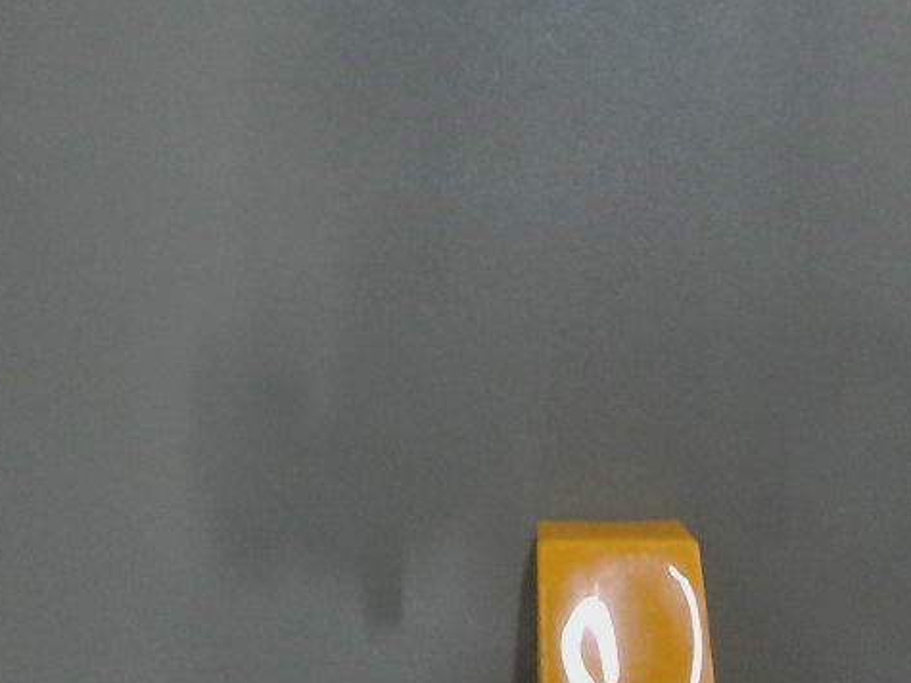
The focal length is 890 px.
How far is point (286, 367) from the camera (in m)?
0.192
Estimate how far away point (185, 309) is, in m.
0.193
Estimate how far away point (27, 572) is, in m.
0.189
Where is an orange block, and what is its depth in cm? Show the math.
Location: (624, 635)
Endpoints: (540, 627), (707, 625)
Size in the image = sqrt((707 - 540)**2 + (627 - 625)**2) = 167 px
True size ~ 3.1 cm
Depth = focal length * true size / size in the image = 890 * 3.1 / 167 = 16.5 cm
